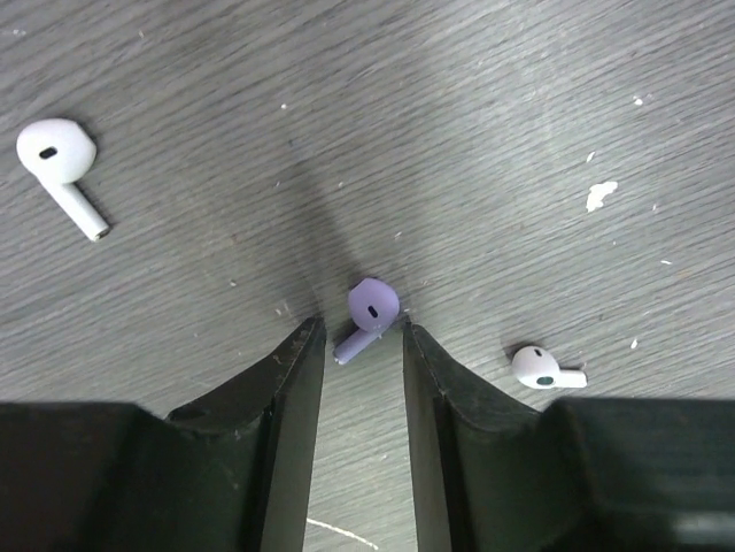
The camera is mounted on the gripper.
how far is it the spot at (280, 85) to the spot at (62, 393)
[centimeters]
12.9

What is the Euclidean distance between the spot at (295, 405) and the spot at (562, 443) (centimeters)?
6.5

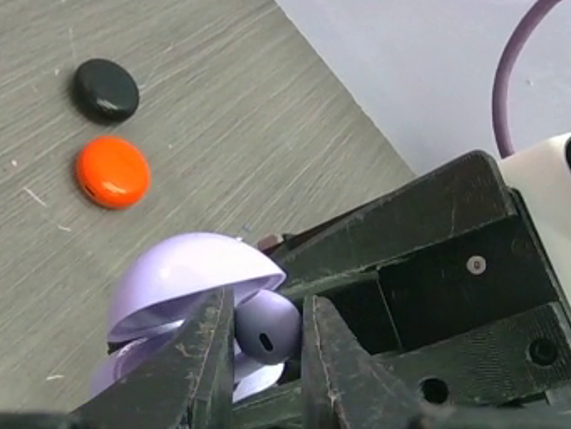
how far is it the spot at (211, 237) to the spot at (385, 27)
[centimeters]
59.6

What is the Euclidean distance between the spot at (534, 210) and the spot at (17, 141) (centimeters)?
32.6

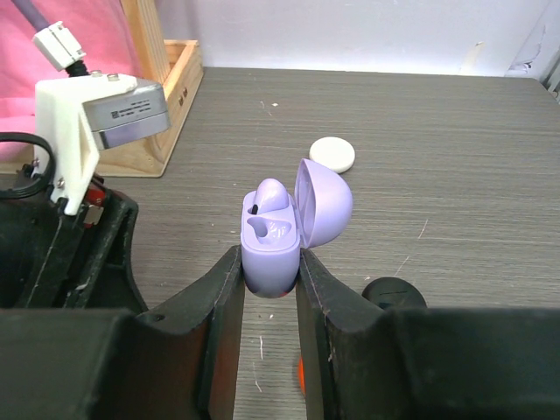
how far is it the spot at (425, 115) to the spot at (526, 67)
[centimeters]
23.8

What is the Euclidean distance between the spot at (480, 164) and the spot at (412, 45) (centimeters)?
24.9

